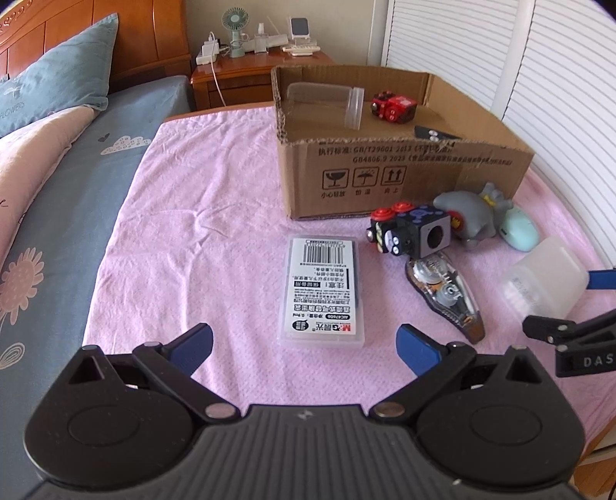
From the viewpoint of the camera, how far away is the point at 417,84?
14.67 inches

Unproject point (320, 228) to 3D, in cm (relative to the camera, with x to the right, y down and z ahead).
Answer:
(1.4, -2.5, 24.0)

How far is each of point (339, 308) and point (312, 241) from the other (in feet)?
0.195

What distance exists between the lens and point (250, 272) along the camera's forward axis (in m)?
0.213

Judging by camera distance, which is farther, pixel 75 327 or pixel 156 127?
pixel 156 127

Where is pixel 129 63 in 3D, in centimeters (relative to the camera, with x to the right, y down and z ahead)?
(-64.7, -72.3, 72.9)

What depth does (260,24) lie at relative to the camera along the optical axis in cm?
77.2

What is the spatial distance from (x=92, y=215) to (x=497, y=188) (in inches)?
22.10

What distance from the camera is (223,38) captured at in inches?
34.17

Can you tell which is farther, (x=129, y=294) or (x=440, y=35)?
(x=440, y=35)

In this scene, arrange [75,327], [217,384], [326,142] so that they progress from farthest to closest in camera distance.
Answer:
1. [75,327]
2. [326,142]
3. [217,384]

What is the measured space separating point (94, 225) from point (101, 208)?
0.040 metres

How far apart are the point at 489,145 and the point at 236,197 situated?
0.238 metres

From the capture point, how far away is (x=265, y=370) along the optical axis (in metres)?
0.168

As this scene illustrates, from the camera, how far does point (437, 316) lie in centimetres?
19.0

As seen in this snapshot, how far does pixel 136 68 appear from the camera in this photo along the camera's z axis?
0.747 m

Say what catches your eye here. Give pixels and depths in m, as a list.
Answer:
- small green fan [233, 21]: 0.746 m
- white power strip [208, 53]: 0.791 m

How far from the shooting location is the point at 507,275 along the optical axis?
0.192 meters
